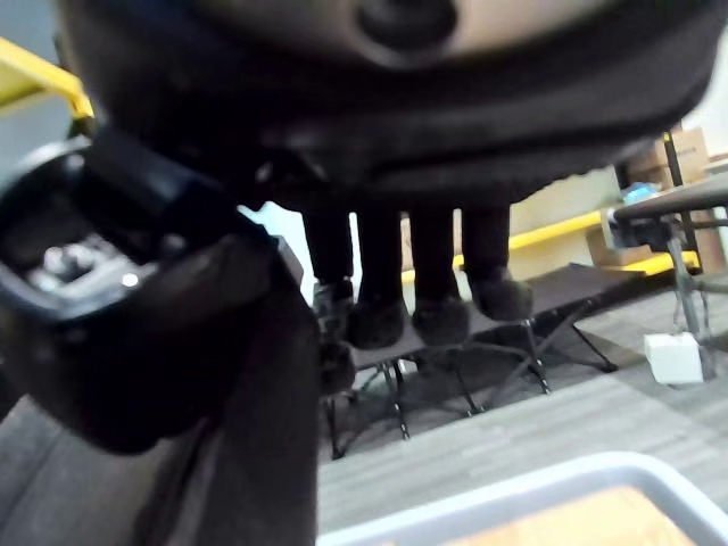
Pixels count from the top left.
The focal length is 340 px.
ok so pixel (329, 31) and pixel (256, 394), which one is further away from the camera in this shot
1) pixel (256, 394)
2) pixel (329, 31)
1
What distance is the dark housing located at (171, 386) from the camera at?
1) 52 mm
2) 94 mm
1
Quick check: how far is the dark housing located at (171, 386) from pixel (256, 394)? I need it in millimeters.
14 mm.
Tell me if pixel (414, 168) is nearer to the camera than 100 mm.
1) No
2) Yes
2
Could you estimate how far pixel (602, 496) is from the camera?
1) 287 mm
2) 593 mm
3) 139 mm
1
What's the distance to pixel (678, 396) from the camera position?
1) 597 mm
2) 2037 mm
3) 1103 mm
3
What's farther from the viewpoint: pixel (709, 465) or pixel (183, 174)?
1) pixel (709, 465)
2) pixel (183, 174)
1
